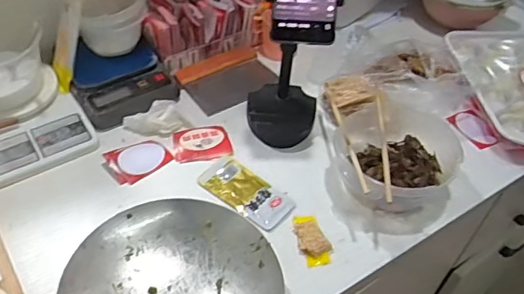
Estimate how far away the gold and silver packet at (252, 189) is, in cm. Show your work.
Opposite edges: (209, 167), (283, 220)
Real span ≈ 12.0 cm
Apparent span = √((283 - 209)² + (220 - 167)²) = 91 px
Focal length ≈ 490 px
Depth = focal length × real span / apparent span = 490 × 12.0 / 91 = 64.6 cm
